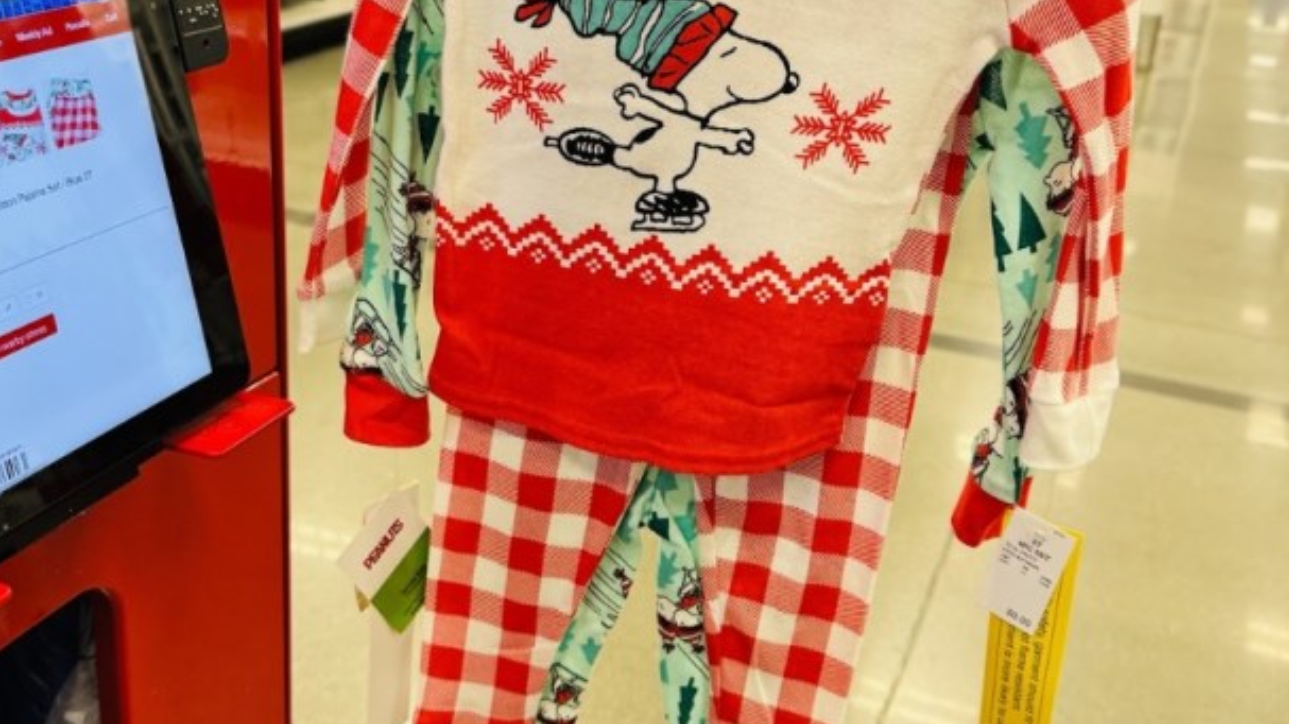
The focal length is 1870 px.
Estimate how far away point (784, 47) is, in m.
0.848
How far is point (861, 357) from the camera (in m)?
0.901
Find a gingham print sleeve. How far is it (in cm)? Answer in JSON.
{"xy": [1088, 73], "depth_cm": 81.4}
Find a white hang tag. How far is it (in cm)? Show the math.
Location: (1026, 570)
Endpoints: (1009, 621), (1041, 519)
Size in the image = sqrt((1041 - 1009)**2 + (621 - 519)**2) = 107 px
Real size ~ 5.2 cm
Distance from the camera = focal length * real size / size in the image = 1870 * 5.2 / 107 = 90.9 cm
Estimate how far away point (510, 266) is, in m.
0.921
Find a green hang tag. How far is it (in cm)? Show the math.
Location: (389, 561)
Endpoints: (391, 495), (393, 629)
Size in the image = sqrt((393 - 391)**2 + (629 - 495)**2) = 134 px
Real size ~ 7.3 cm
Distance from the camera = focal length * real size / size in the image = 1870 * 7.3 / 134 = 101.9 cm
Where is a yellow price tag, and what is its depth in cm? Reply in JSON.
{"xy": [1024, 686], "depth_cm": 94.1}
